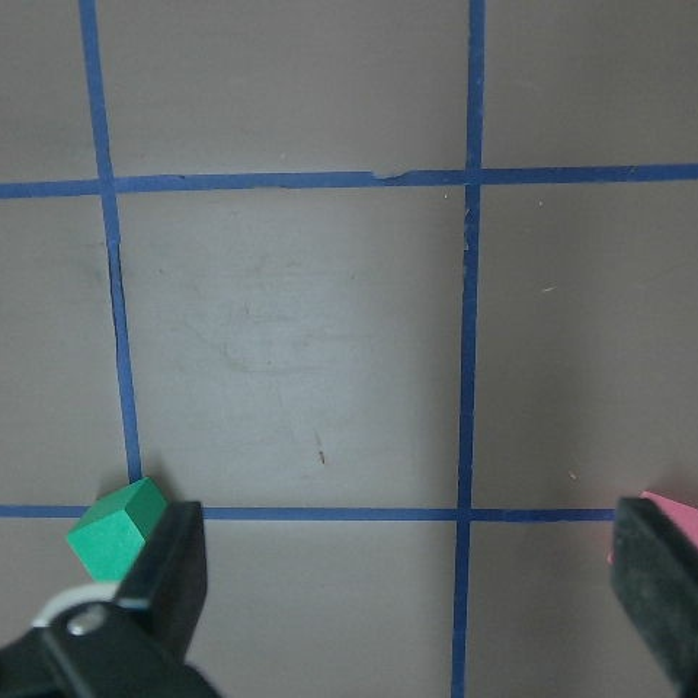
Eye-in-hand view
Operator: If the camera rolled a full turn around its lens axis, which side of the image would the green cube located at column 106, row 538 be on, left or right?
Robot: Left
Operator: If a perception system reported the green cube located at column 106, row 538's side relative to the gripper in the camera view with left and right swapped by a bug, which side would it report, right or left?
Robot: Right
